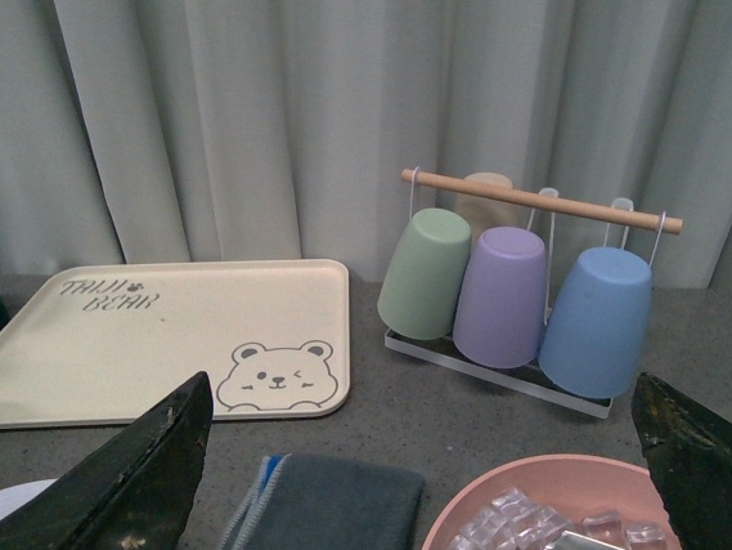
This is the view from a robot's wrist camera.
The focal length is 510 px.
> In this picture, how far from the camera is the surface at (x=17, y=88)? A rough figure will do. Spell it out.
Twenty-one inches
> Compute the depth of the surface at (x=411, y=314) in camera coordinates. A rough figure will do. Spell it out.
Eighteen inches
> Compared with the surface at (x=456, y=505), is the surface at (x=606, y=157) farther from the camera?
Yes
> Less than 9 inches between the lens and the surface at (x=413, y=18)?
No
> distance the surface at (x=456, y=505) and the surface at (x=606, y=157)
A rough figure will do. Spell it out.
Eighteen inches
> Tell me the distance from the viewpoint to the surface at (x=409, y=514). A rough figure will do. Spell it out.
Fourteen inches
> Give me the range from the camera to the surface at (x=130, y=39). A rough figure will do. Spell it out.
Twenty inches
